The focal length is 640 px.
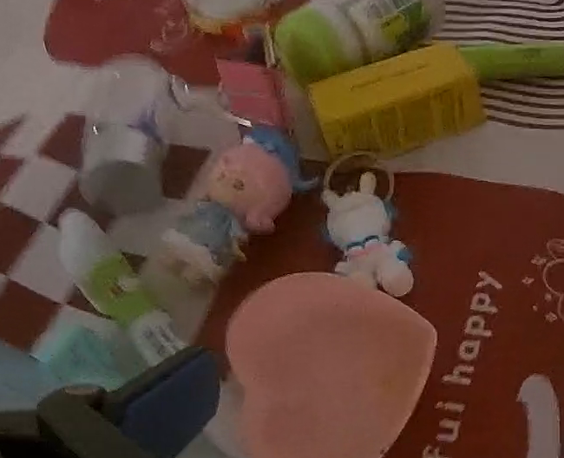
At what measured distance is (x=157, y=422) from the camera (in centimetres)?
10.7

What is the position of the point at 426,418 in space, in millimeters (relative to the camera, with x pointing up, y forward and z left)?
(-64, 206, -46)

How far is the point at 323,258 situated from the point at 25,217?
15.1 cm

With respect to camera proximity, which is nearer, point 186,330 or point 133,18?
point 186,330

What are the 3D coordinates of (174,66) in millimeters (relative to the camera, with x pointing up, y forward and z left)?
(92, 361, 64)

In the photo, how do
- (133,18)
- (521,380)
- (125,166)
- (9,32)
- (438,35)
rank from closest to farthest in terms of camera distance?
(521,380) < (125,166) < (438,35) < (133,18) < (9,32)

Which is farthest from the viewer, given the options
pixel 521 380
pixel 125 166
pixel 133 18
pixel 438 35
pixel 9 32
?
pixel 9 32

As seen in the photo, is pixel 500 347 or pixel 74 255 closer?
pixel 500 347

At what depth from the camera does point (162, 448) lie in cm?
10.8

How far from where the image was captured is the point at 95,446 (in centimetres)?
7.8

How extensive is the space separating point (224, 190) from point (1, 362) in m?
0.12

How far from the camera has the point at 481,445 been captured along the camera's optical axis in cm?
19.5

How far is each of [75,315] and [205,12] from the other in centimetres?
20.1

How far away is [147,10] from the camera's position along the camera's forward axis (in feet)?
1.34

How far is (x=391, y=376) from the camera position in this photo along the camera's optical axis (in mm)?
196

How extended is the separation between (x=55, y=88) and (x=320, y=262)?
0.712ft

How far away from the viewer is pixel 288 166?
26.8 cm

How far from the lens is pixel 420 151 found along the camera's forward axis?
28.4cm

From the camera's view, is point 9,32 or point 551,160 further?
point 9,32

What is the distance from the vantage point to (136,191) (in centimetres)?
28.8

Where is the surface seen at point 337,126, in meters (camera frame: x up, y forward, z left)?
(0.043, 0.267, -0.022)

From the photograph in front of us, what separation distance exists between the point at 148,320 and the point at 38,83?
0.721 ft

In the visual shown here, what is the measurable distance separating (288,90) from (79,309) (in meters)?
0.14
